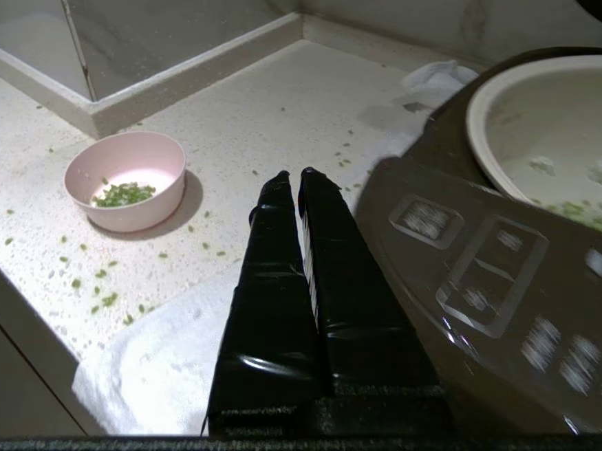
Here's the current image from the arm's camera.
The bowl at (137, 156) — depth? about 0.477 meters
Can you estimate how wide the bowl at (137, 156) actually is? about 0.120 meters
